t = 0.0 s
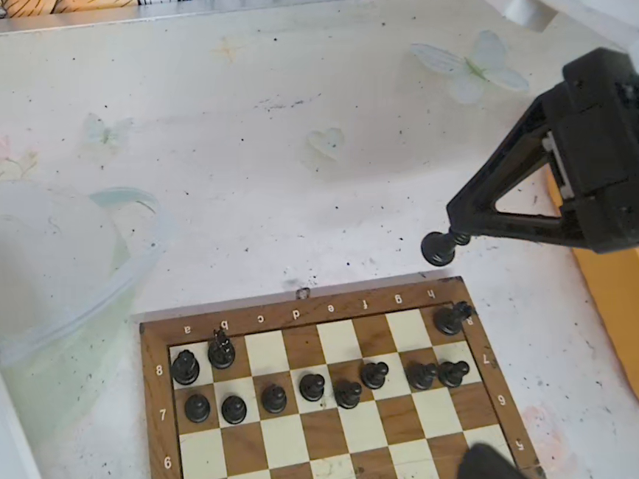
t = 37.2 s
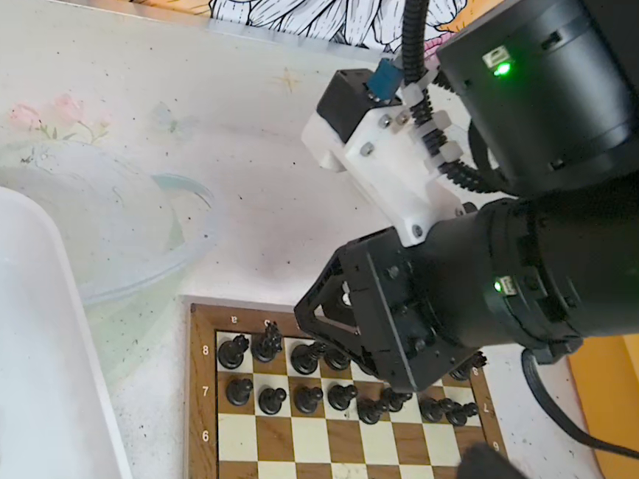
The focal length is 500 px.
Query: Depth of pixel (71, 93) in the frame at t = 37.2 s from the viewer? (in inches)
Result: About 15.7 in
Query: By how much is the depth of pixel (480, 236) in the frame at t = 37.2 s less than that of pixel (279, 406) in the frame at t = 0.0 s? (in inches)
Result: 3.6 in
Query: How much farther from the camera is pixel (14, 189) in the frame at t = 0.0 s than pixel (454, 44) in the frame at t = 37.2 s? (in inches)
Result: 7.1 in
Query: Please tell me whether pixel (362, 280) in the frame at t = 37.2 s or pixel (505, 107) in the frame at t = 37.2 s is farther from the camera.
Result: Pixel (362, 280) in the frame at t = 37.2 s
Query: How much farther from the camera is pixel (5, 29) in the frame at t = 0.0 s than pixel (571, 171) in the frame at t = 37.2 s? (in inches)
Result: 9.7 in
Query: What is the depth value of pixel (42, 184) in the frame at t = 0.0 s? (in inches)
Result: About 14.3 in
